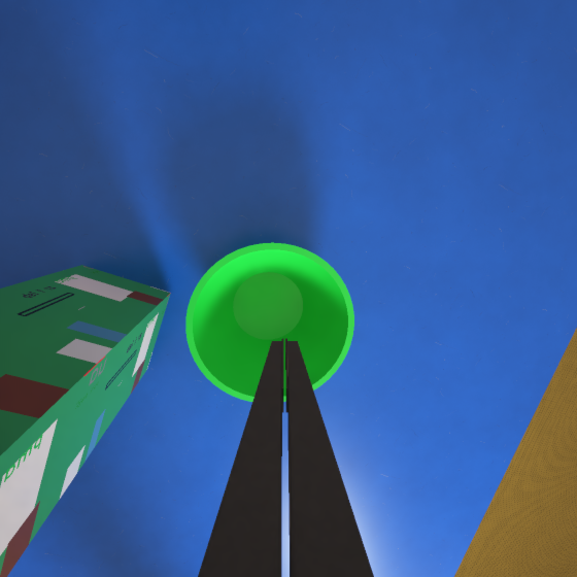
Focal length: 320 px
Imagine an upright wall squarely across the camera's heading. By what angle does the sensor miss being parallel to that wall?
76 deg
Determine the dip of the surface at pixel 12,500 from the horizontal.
90 deg
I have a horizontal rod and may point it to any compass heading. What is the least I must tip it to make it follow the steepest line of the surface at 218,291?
63 deg
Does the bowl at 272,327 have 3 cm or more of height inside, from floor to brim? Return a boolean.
true
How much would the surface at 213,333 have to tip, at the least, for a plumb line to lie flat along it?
26 deg
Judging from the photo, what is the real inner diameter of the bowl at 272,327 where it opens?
11 cm
